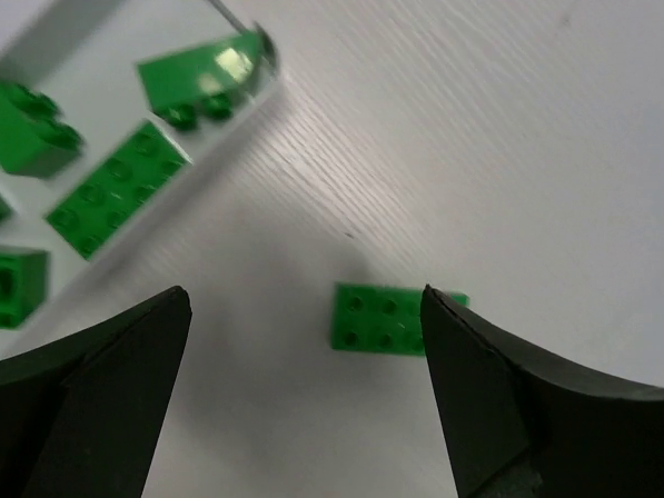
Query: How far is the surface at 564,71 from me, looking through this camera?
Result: 21.2 centimetres
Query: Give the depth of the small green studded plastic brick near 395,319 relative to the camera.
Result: 20.5 centimetres
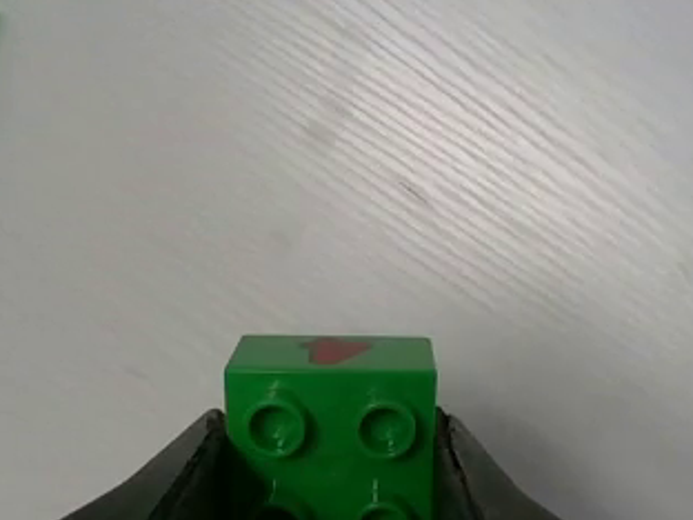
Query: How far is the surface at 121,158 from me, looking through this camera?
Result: 26.7 centimetres
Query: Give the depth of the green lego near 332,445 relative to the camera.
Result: 12.4 centimetres
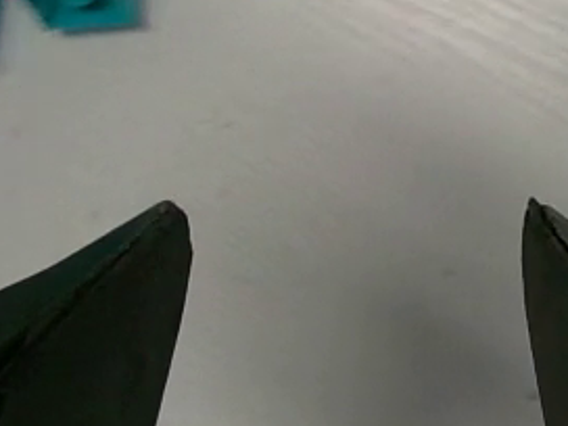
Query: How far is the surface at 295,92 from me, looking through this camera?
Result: 27.8 centimetres
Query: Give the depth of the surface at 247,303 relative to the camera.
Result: 29.5 centimetres
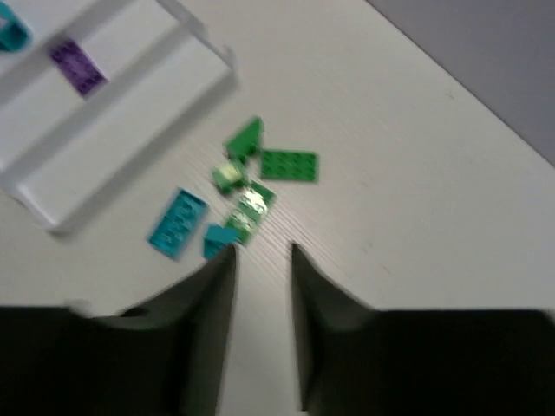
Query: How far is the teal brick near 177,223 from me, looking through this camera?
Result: 35.6 centimetres
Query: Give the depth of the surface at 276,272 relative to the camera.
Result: 35.9 centimetres
